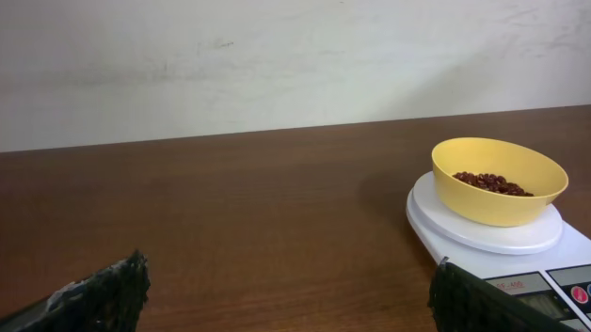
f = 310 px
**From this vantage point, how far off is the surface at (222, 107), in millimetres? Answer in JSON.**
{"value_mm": 596}

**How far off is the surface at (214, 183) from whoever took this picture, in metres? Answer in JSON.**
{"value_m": 0.459}

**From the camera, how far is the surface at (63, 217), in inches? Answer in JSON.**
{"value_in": 15.8}

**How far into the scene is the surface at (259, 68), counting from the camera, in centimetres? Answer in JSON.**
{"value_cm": 56.7}

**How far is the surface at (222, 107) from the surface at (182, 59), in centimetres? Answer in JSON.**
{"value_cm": 11.0}

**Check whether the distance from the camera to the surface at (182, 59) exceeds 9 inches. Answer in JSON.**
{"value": true}

